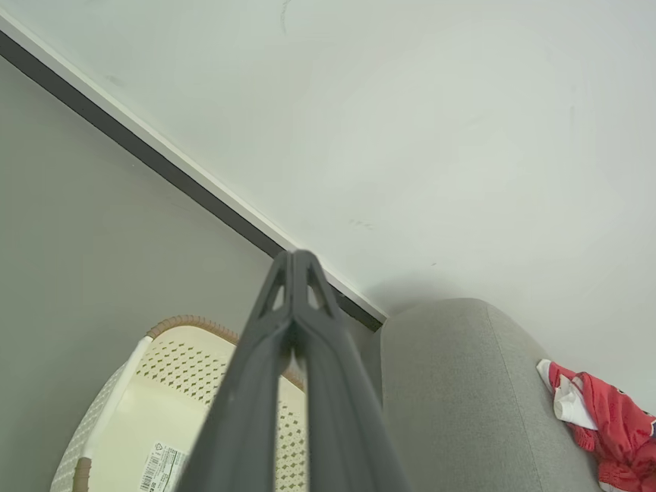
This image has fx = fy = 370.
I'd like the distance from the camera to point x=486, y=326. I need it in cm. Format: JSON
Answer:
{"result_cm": 68}
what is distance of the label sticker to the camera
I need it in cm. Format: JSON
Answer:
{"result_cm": 44}
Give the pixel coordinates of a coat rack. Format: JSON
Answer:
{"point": null}
